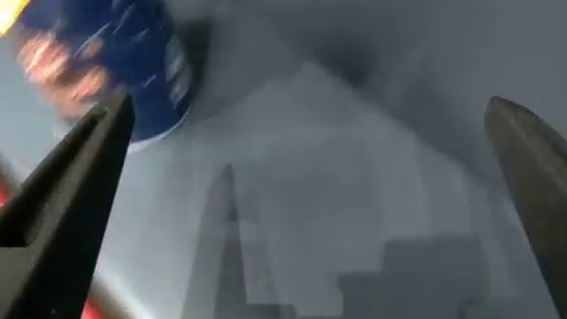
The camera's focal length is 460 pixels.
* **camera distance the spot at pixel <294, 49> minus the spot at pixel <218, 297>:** 6 centimetres
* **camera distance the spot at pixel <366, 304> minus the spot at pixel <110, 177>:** 8 centimetres
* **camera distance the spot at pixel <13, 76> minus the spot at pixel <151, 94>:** 5 centimetres
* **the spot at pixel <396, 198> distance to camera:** 20 centimetres
